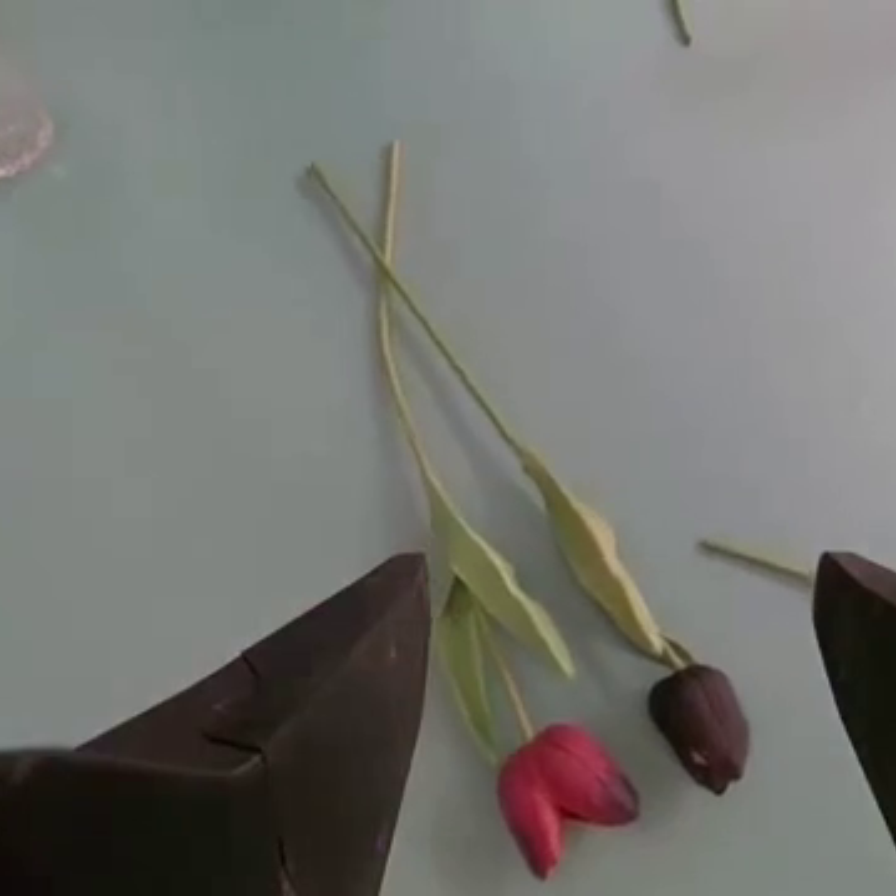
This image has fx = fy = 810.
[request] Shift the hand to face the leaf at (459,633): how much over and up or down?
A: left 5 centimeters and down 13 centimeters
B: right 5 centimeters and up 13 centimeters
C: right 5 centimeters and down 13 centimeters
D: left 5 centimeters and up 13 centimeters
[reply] A
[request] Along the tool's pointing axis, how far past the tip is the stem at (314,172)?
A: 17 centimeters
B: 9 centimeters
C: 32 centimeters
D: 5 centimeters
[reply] C
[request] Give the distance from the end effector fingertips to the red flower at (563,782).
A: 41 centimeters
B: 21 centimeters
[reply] B
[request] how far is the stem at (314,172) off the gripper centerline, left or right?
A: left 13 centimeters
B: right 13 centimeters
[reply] A
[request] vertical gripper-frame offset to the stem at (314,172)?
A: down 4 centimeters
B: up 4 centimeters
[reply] B
